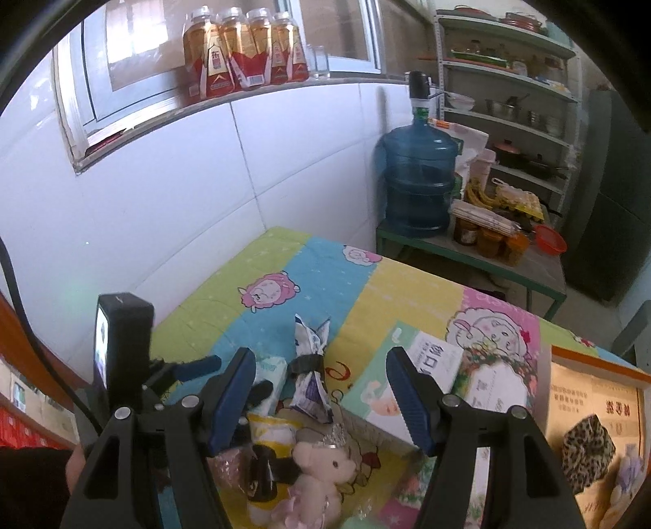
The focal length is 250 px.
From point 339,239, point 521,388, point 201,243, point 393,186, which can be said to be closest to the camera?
point 521,388

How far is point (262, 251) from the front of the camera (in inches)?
16.50

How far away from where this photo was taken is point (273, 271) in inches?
14.90

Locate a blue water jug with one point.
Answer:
(419, 183)

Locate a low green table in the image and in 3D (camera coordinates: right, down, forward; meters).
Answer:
(480, 261), at (0.552, -0.082, 0.745)

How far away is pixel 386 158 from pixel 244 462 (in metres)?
0.913

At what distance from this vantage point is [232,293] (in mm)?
356

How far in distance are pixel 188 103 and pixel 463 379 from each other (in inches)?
20.21

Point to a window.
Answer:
(134, 49)

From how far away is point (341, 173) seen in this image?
0.636m

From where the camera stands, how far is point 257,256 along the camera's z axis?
1.356ft

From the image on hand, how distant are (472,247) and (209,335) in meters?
0.874

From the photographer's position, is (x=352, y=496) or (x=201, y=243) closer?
(x=352, y=496)

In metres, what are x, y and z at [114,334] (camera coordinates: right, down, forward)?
(-0.113, 0.027, 0.099)

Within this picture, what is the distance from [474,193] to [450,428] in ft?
4.188

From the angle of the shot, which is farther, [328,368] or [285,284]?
[285,284]

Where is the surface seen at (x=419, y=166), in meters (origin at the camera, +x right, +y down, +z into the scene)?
(0.318, -0.388, 0.712)

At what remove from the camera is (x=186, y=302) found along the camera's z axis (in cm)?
35.7

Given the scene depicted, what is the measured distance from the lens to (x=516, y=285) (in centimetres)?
122.5

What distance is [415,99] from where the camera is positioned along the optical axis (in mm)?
593
